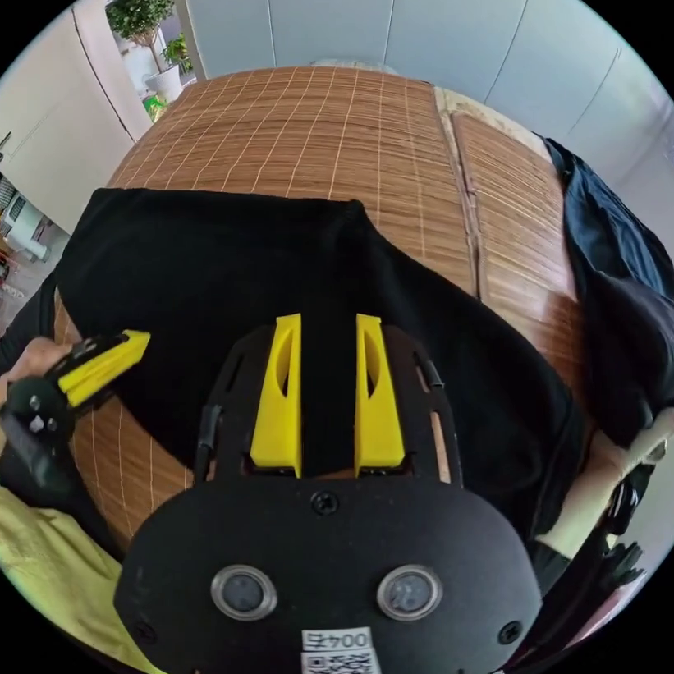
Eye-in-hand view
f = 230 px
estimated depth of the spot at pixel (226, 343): 279 mm
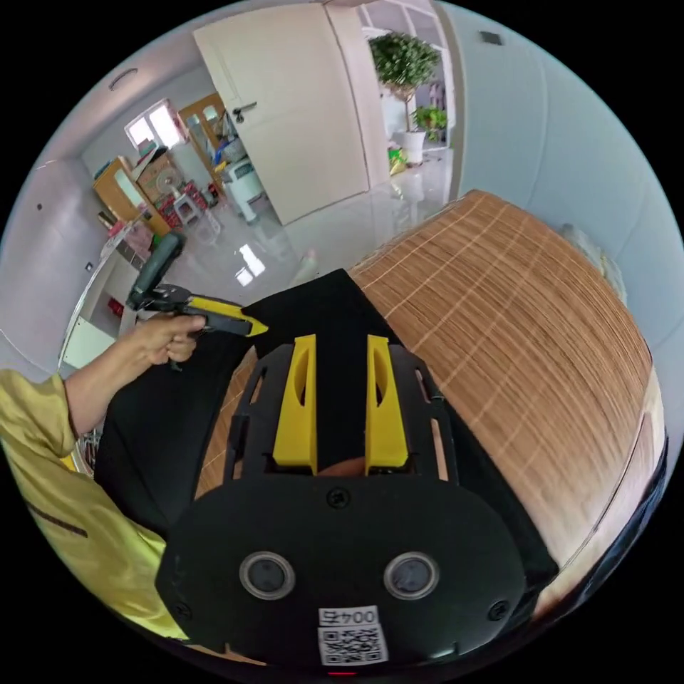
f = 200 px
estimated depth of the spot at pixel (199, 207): 2612 mm
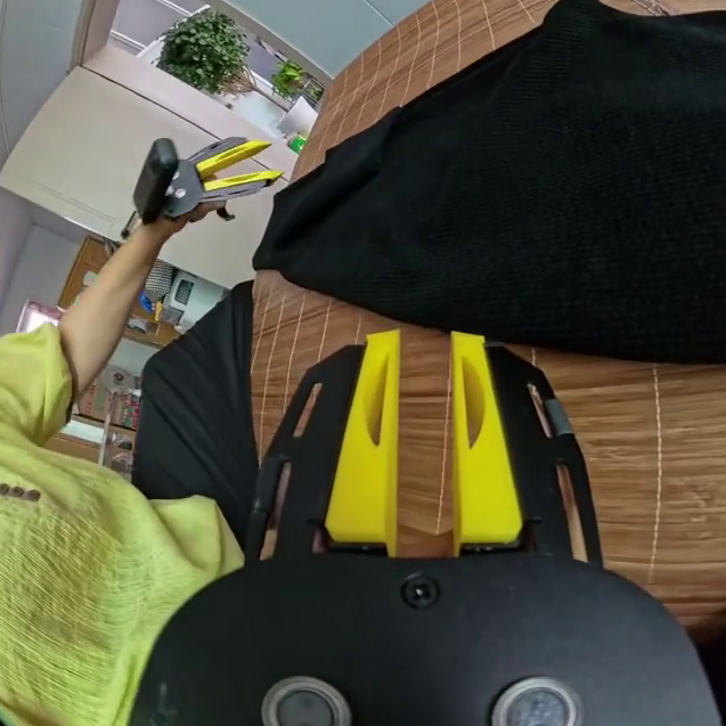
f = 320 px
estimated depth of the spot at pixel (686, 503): 110 mm
